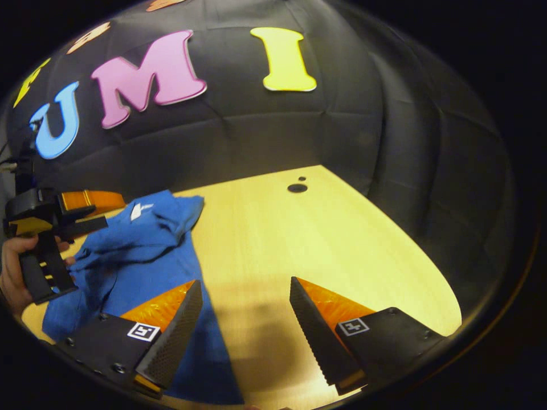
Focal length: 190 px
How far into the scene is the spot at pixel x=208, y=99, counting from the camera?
Looks like 0.39 metres.
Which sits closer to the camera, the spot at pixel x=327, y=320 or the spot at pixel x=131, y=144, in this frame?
The spot at pixel x=327, y=320.
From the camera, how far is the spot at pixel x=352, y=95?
Around 0.47 metres.
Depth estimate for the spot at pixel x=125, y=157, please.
Somewhere near 0.41 metres.
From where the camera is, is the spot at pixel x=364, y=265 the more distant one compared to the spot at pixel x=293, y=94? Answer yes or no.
No.
